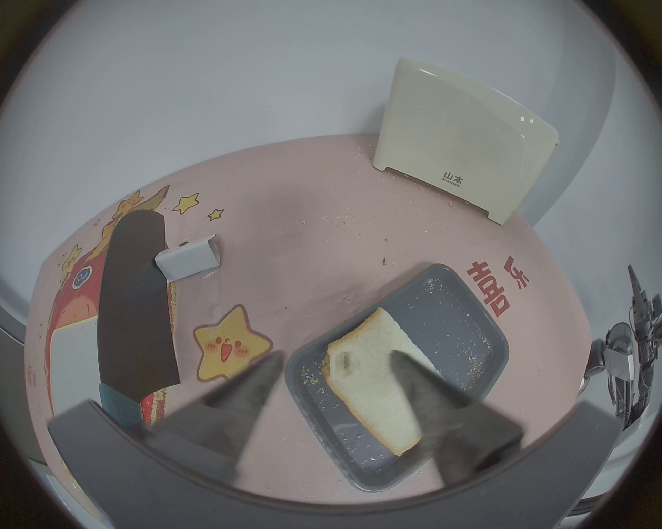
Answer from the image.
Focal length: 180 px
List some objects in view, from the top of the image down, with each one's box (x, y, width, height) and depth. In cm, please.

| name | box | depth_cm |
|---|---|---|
| small white plastic block | [155, 234, 65, 48] | 13.4 |
| gray plastic tray | [285, 264, 224, 228] | 13.4 |
| white bread slice | [323, 307, 113, 149] | 9.9 |

